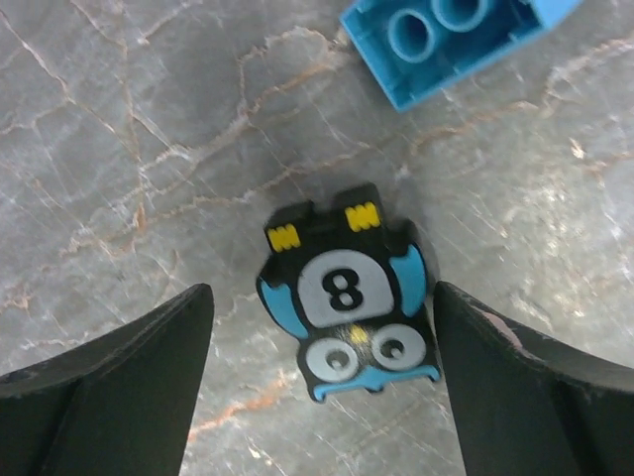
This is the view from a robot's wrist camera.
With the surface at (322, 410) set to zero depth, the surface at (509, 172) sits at -0.044 m.
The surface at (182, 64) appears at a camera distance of 0.135 m.
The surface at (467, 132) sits 0.131 m from the camera.
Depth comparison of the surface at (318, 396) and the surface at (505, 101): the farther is the surface at (318, 396).
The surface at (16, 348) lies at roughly 0.186 m from the camera.
